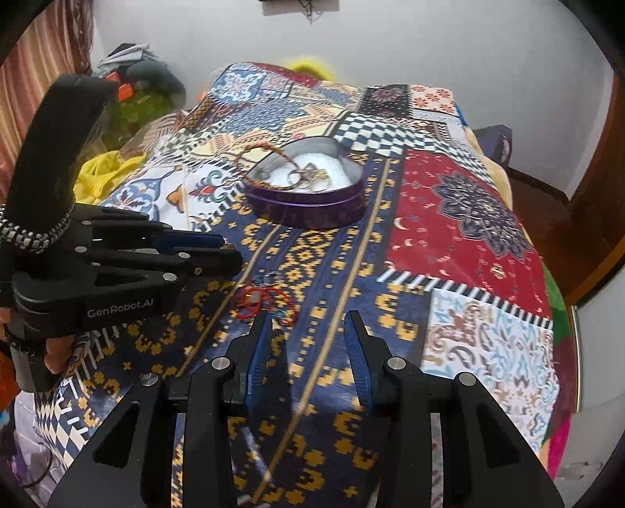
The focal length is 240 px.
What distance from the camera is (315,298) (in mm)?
144

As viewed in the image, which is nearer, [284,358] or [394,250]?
[284,358]

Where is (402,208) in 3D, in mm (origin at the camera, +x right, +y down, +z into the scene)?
(81, -41, 187)

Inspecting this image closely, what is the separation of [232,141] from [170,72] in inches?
63.90

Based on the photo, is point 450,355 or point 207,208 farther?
point 207,208

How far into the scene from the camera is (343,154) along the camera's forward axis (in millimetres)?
203

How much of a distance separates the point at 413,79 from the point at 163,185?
135.2 centimetres

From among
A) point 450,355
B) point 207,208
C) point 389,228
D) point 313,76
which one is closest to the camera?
point 450,355

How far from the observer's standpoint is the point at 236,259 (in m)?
0.152

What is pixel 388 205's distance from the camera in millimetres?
192

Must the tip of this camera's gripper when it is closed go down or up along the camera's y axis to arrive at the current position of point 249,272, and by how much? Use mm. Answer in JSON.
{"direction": "up", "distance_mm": 27}

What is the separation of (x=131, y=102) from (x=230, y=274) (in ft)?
5.497

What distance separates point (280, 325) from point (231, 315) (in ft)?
0.108

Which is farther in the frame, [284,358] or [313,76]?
[313,76]

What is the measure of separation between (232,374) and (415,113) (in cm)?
64.9

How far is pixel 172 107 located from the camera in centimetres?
136.0

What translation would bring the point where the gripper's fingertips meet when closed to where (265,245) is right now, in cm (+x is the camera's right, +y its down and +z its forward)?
(-3.1, -4.6, 5.2)

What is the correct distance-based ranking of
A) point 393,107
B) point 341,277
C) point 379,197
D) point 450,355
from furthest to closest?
point 393,107, point 379,197, point 341,277, point 450,355

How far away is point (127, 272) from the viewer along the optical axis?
90 millimetres

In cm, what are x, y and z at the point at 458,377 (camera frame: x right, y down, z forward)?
(5.2, 4.1, 6.3)

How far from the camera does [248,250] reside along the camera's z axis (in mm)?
181

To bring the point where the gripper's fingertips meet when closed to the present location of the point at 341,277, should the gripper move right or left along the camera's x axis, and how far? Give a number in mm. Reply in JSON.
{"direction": "right", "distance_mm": 22}

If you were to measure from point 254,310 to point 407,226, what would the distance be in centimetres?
12.7

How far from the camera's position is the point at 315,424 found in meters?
0.099

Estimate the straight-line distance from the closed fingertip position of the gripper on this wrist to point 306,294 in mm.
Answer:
23

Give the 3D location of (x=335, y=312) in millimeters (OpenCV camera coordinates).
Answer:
(18, 31, 136)

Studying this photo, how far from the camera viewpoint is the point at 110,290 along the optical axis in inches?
3.02
